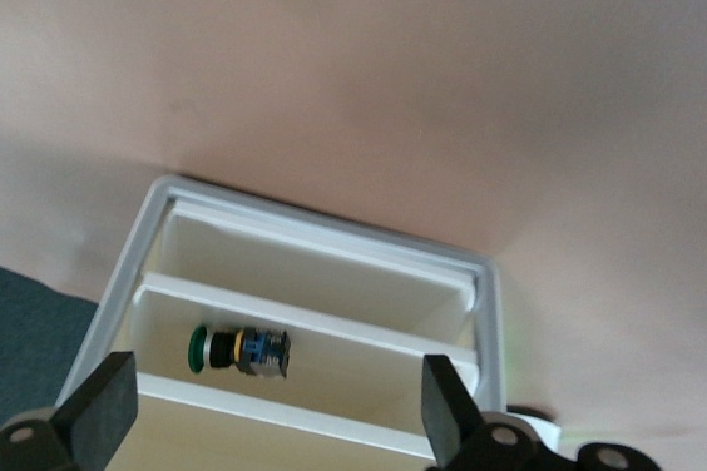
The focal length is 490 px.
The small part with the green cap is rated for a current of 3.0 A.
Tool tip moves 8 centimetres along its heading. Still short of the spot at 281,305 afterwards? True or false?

True.

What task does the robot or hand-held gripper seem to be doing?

Picking or placing a small part in a divided container

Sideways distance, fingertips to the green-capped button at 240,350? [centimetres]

Left 4.4 centimetres.

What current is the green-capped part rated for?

3.0 A

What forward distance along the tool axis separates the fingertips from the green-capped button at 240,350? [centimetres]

Approx. 20.7 centimetres.

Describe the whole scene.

A white container with a grey rim is divided into long compartments, and one of them holds a small part with a green cap and a black and blue body. Two dark gripper fingers reach in from the bottom of the view. The surface around the container is a plain pinkish beige, with a dark bluish area at the left edge.

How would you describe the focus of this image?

Slightly soft and grainy

